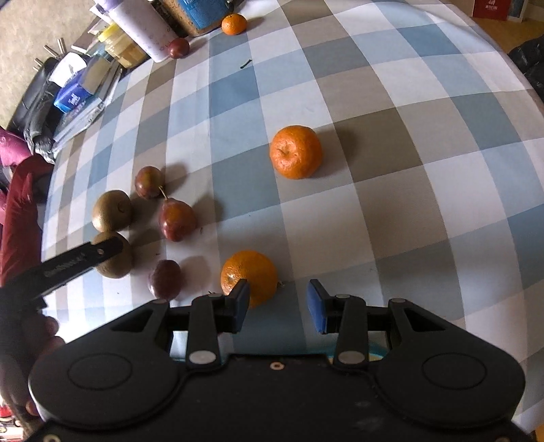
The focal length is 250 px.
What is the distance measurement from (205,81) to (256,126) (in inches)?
5.08

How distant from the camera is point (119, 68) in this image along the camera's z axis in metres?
0.430

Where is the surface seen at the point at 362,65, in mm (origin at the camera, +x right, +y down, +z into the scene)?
(90, -171, 225)

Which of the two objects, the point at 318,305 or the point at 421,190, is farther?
the point at 421,190

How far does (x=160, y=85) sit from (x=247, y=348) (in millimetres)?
387

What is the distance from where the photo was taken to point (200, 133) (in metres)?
0.269

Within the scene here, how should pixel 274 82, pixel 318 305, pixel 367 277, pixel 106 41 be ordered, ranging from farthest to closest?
pixel 106 41 → pixel 274 82 → pixel 367 277 → pixel 318 305

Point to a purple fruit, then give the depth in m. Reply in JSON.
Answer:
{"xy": [164, 278], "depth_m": 0.205}

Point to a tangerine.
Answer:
(249, 276)

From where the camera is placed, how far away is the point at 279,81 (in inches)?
9.92

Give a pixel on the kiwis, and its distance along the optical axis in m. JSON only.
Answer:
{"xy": [111, 210], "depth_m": 0.238}

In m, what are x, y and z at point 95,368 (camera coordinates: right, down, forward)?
(-0.045, 0.035, 0.042)

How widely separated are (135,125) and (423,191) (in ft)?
1.267

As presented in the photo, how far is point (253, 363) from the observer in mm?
56

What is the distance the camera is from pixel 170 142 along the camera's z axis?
0.283 meters

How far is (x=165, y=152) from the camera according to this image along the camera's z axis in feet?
0.923

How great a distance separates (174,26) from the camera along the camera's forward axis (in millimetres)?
323

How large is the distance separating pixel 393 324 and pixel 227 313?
6.2cm

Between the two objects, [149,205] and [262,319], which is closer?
[262,319]

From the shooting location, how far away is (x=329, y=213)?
0.201 m
